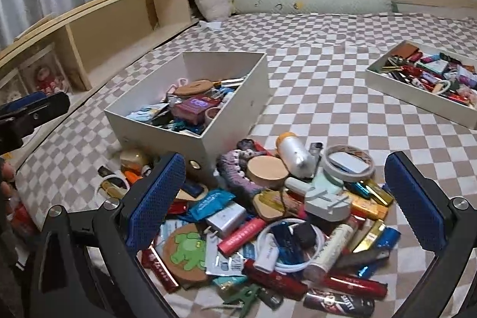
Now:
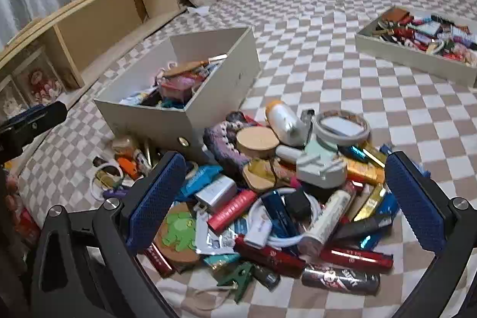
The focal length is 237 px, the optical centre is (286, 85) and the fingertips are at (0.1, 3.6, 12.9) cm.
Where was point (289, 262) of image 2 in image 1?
[293, 286]
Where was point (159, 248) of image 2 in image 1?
[167, 265]
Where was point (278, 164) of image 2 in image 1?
[287, 195]
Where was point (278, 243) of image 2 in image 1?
[284, 269]
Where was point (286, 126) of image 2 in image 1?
[297, 160]
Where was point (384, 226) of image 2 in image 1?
[381, 258]
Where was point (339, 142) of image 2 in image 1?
[345, 178]
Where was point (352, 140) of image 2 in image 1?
[357, 177]
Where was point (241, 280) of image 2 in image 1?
[248, 300]
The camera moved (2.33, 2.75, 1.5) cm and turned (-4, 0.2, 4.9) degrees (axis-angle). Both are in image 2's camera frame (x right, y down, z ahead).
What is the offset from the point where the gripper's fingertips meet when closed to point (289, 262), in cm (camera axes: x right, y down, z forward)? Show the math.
In image 1: (293, 286)
Lens distortion: too large to triangulate
Depth by eye ≈ 20.1 cm
Right of the camera ≈ 0.4 cm
Down from the camera ≈ 18.9 cm
From the fingertips = (right, down, depth) − fingertips = (0.4, 18.9, 20.1) − (0.1, 3.6, 12.9) = (0.3, 15.3, 7.2) cm
Would the fingertips close on that exact spot? no
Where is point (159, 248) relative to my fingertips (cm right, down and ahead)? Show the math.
In image 1: (167, 265)
Lens distortion: too large to triangulate
Depth by eye ≈ 20.8 cm
Right of the camera ≈ -15.6 cm
Down from the camera ≈ 20.1 cm
From the fingertips = (right, down, depth) − fingertips = (-15.6, 20.1, 20.8) − (0.1, 3.6, 12.9) = (-15.7, 16.5, 7.9) cm
Would the fingertips close on that exact spot? no
